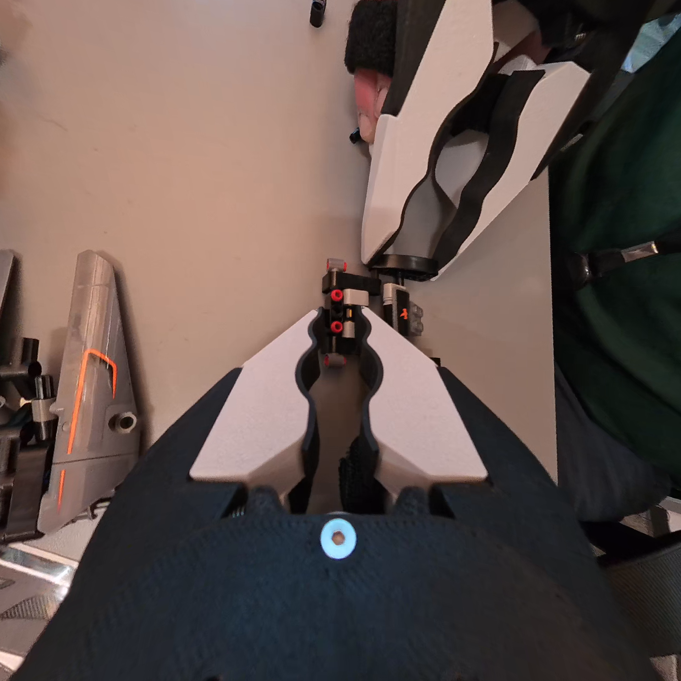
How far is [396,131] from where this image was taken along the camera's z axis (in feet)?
0.367

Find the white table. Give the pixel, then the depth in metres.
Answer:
(184,166), 0.145 metres

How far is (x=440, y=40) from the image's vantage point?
97mm

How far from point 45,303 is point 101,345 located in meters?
0.034

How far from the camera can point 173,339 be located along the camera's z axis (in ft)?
0.440

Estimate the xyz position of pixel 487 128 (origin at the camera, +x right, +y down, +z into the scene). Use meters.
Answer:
(0.071, -0.103, 0.139)

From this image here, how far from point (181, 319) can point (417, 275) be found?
0.410 feet

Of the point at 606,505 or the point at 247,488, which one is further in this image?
the point at 606,505

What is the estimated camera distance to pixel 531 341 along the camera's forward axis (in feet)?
0.634

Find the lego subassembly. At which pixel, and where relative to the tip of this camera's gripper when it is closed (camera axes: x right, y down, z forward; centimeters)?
[344,313], offset (0.2, 0.2, -0.7)

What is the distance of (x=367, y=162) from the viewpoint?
176 mm

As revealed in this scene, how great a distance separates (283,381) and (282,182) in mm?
124

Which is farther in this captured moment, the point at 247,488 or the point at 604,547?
the point at 604,547

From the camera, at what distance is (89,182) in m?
0.133

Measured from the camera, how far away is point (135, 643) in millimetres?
39

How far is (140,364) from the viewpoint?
12.9 cm

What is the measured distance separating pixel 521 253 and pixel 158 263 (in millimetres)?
225

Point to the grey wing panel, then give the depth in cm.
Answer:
[92,387], 11.1 cm

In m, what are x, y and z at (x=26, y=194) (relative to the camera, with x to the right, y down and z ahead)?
(-0.138, -0.064, 0.125)
